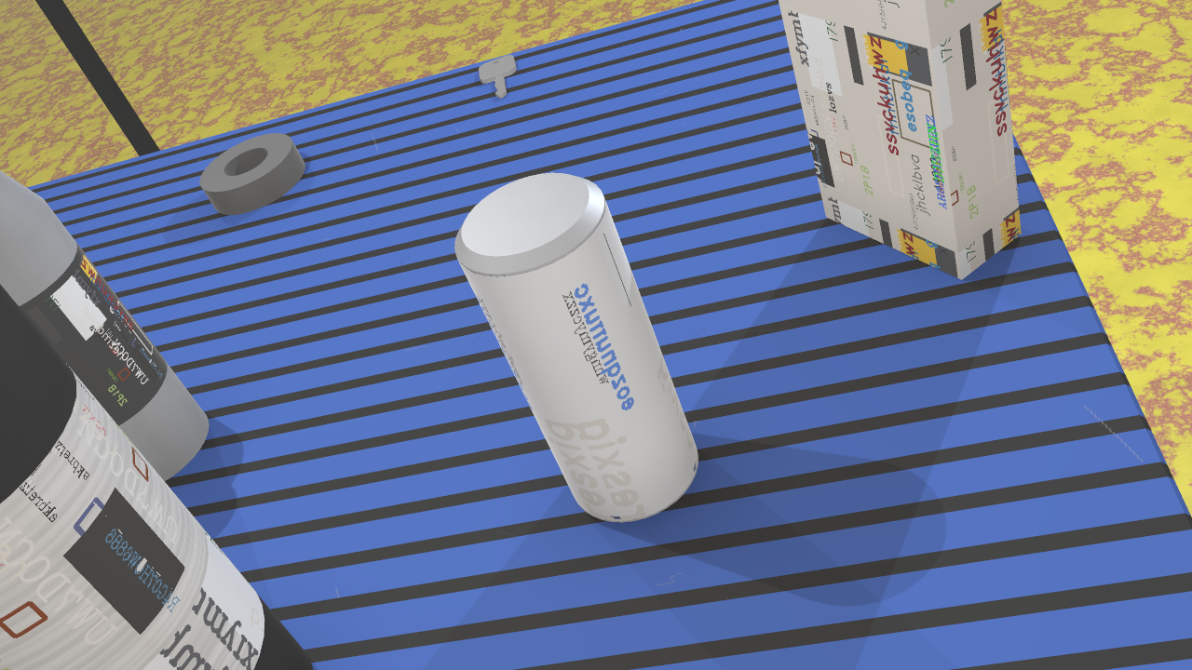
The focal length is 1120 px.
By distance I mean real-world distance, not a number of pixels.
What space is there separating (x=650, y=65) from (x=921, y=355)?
1.091 feet

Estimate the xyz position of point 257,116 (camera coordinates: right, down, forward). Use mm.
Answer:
(-839, -541, 2777)

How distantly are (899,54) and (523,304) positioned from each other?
0.182m

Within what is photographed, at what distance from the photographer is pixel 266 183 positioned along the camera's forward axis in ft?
2.395

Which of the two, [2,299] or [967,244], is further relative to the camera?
[967,244]

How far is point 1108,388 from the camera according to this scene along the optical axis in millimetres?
413

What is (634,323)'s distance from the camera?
386 mm

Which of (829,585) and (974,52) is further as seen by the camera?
(974,52)

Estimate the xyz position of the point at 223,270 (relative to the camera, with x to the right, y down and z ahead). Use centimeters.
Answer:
(-22.9, -4.0, 68.8)

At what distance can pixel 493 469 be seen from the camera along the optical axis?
48.2cm

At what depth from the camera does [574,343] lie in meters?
0.373

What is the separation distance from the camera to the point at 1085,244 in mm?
1543

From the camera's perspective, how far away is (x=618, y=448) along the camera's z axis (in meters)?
0.406

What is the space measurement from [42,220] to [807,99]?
0.336m

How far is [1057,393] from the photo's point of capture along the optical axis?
41.9 cm

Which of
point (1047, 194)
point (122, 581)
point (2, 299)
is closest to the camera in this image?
point (2, 299)

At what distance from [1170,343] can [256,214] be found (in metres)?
1.125
